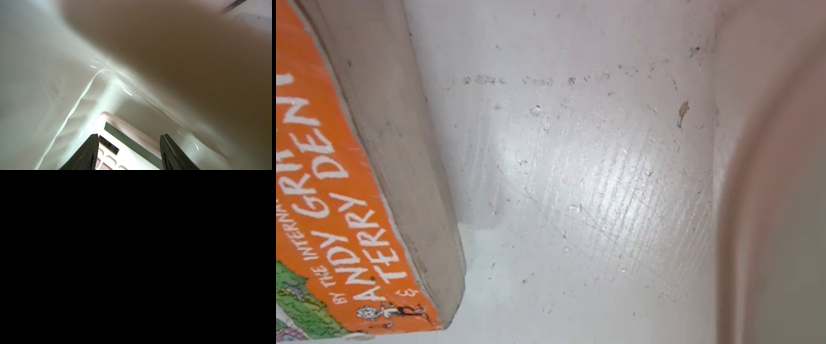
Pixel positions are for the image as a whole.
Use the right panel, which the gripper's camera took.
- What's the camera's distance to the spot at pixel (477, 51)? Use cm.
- 18.2 cm
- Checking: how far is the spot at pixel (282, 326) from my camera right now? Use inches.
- 7.3 in
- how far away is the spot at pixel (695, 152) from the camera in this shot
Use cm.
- 18.4 cm
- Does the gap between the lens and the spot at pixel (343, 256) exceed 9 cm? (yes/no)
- yes
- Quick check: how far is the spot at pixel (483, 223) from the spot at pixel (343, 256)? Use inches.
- 2.4 in
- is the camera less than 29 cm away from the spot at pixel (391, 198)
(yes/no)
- yes
